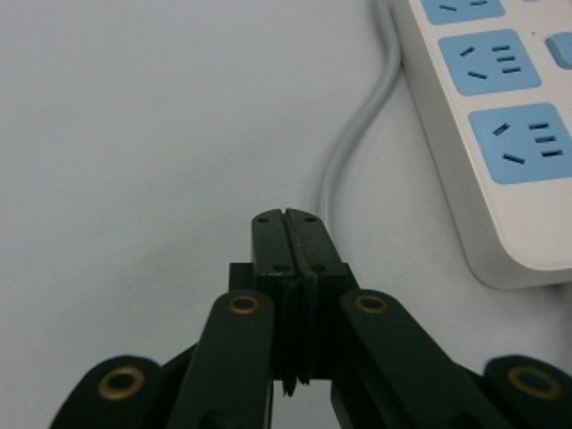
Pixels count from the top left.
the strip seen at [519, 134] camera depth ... 6.3 in
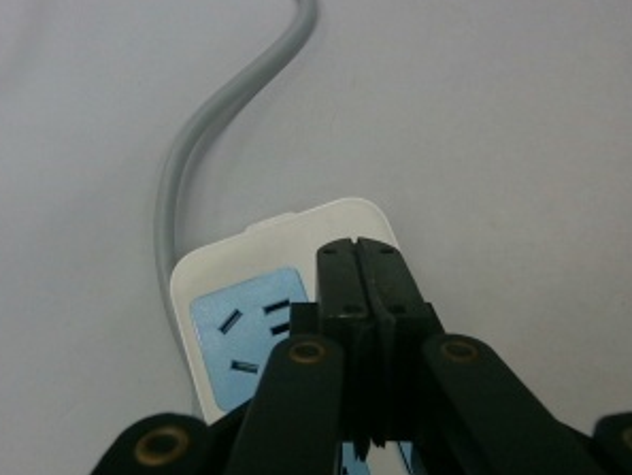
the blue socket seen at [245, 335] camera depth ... 5.4 in
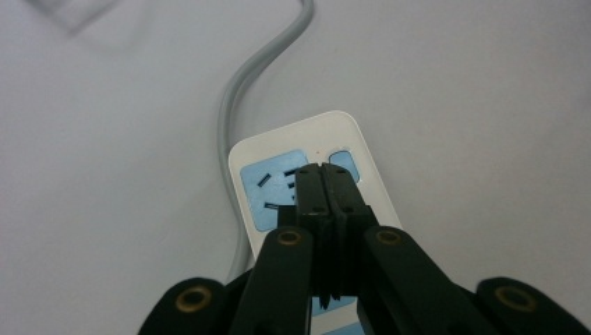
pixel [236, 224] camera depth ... 7.0 in
